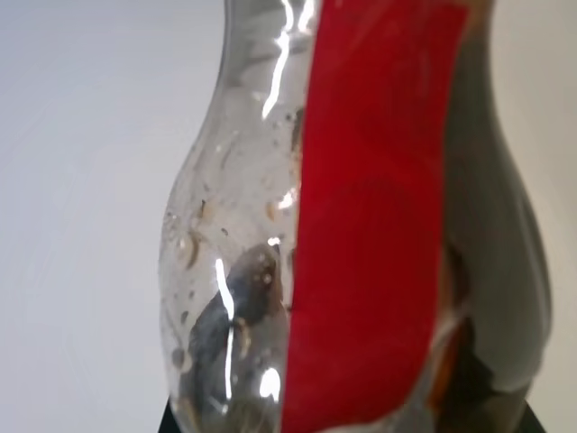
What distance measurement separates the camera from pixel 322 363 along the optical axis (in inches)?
4.28

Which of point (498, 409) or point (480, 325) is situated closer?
point (498, 409)

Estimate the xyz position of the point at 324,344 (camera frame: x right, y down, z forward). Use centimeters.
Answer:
(1.1, 4.4, 12.2)

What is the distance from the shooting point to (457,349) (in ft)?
0.467

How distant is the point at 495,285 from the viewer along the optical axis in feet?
0.570

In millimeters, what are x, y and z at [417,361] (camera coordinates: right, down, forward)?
(42, 48, 117)

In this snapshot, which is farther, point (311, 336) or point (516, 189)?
point (516, 189)

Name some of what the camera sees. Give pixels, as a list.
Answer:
- red label strip (361,226)

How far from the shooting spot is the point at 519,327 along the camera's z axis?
0.170 meters

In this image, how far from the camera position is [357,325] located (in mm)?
143

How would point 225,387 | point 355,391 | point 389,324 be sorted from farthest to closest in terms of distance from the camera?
point 389,324
point 355,391
point 225,387

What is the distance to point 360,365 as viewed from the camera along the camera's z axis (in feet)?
0.367

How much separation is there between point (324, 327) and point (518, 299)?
0.104m

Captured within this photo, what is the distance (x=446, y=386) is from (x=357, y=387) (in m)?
0.028

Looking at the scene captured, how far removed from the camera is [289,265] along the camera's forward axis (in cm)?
17.0

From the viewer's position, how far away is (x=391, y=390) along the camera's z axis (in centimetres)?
9.7

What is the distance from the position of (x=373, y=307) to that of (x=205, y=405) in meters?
0.102
